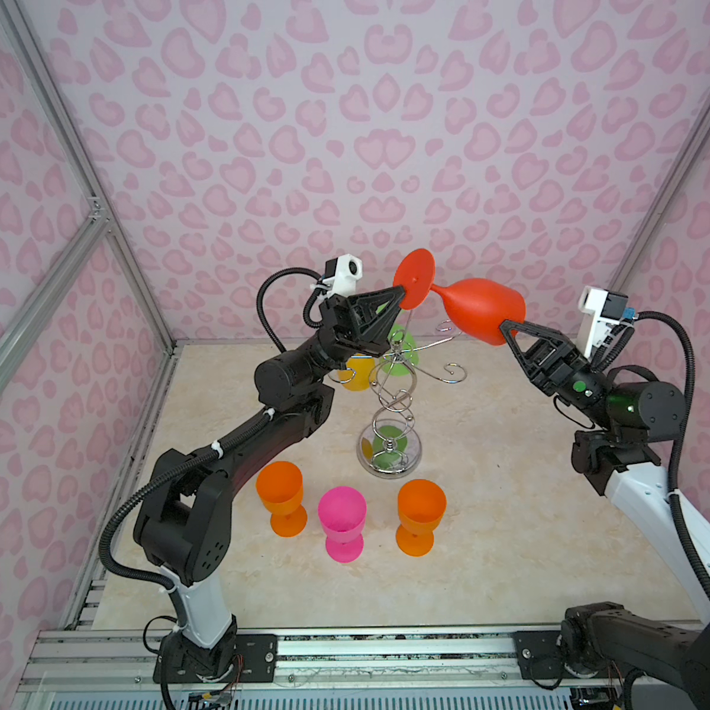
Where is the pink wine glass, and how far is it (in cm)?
(344, 525), 73.0 cm
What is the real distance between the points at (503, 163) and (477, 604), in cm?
86.6
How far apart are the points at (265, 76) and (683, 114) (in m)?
0.779
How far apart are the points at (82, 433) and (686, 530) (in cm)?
101.3
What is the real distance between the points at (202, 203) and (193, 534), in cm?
74.7
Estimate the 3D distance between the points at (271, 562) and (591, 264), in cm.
100.4
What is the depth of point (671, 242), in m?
0.956
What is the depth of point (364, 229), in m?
1.017
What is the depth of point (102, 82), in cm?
78.5
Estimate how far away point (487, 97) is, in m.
0.820
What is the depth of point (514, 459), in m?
0.997
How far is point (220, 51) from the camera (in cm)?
76.2
